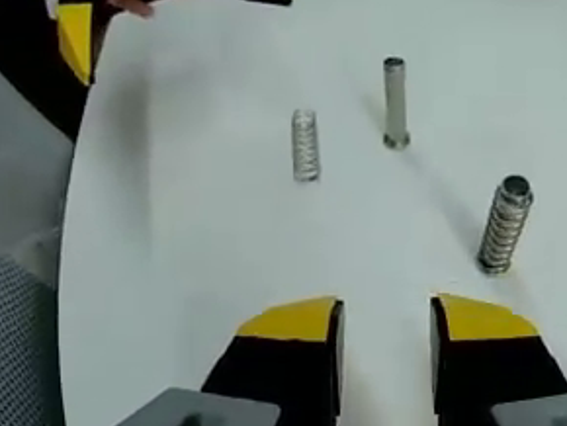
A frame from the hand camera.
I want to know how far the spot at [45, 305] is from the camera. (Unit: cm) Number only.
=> 23.6
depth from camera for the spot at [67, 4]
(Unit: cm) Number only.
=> 17.1
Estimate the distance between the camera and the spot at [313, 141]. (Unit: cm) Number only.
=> 25.7
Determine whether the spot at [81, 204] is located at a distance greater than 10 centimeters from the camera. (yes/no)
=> Yes.
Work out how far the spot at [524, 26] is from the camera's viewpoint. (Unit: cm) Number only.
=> 30.6
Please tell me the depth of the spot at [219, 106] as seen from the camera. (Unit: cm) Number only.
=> 30.5
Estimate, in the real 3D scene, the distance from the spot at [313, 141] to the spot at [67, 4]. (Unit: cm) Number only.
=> 16.7
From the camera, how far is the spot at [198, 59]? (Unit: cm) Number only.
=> 36.2
